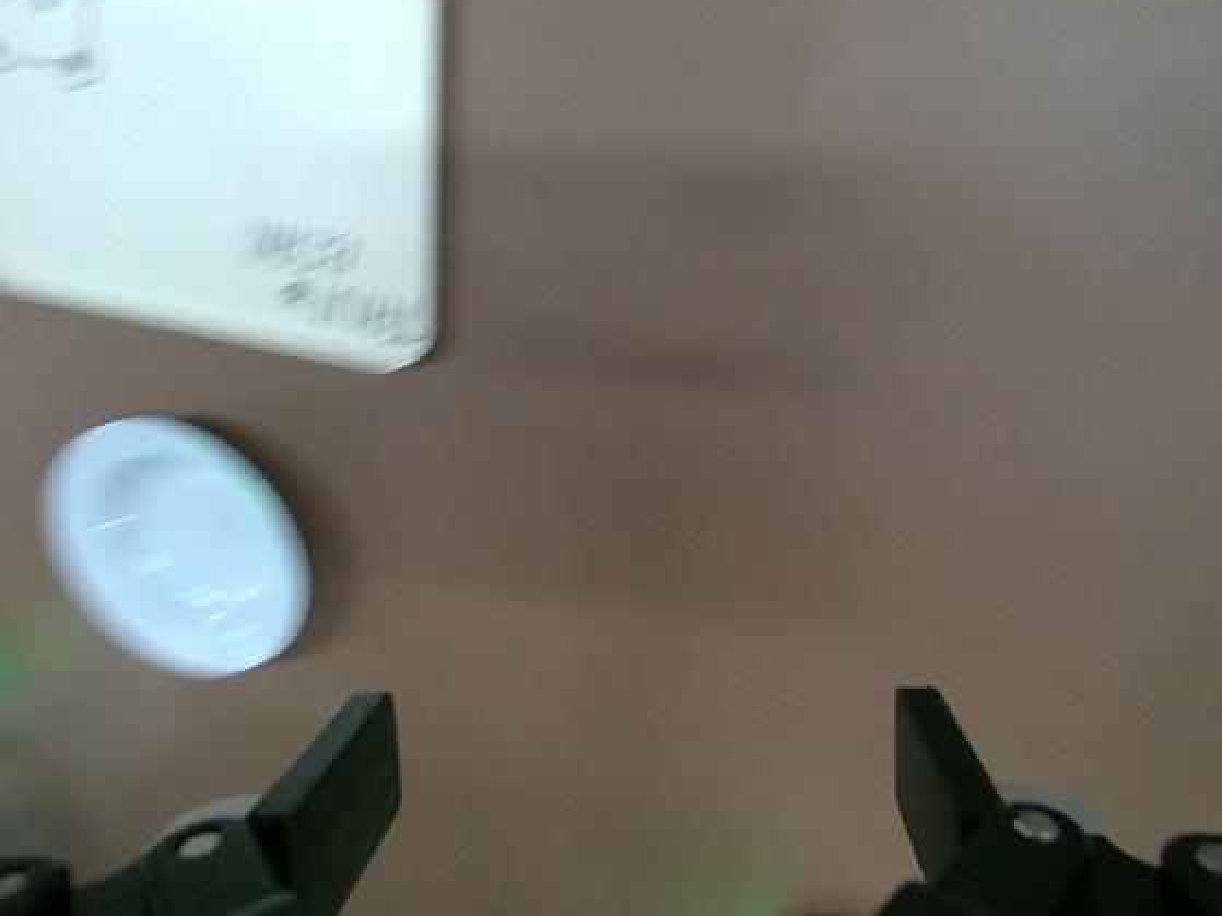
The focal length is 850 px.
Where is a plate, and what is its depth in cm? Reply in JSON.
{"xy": [175, 545], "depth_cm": 68.7}
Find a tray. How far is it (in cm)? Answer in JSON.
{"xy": [197, 130], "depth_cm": 56.4}
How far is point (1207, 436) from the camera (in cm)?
47.5
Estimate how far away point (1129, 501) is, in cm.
49.8
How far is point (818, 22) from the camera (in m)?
0.46
